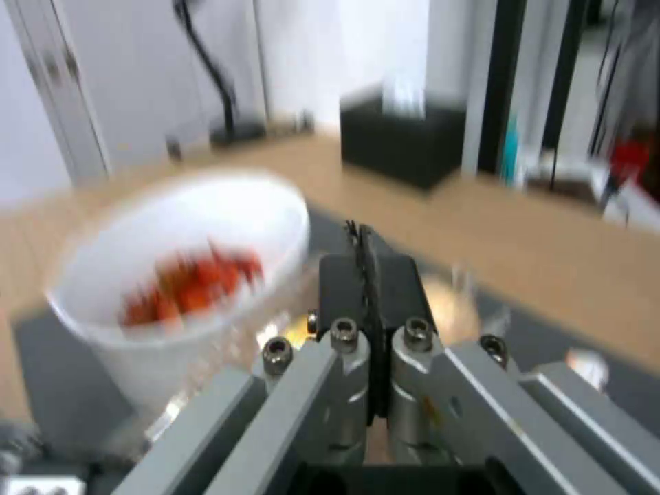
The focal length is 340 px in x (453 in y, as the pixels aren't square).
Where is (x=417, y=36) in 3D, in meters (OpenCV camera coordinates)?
(0.156, -0.283, 0.608)

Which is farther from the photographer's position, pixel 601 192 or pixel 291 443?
pixel 601 192

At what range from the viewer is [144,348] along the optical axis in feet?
0.702

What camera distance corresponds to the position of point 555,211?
0.510m

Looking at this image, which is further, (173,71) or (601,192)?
(173,71)

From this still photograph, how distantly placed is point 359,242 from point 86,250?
318 millimetres

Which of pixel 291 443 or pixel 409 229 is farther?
pixel 409 229

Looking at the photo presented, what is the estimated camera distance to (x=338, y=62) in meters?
0.761

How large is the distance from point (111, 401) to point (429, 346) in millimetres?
336

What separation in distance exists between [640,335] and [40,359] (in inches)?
24.62

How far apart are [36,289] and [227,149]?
16.61 inches

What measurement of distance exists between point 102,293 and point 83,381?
69 millimetres

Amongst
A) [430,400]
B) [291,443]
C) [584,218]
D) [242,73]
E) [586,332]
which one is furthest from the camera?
[242,73]

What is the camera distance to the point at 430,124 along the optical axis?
1.755 ft

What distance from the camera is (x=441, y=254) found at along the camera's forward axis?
17.78 inches

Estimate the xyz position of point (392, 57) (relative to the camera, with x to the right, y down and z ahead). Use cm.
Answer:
(12.0, -27.5, 65.8)

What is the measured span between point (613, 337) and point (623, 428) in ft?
1.184

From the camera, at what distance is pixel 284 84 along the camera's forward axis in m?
0.928

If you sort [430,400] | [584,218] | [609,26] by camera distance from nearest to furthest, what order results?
[430,400], [584,218], [609,26]

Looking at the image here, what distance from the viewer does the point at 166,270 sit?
37.8 cm

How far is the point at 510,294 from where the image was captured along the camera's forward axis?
1.271ft

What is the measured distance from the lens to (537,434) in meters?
0.060

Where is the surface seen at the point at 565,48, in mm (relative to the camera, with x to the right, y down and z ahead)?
(699, -440, 1002)
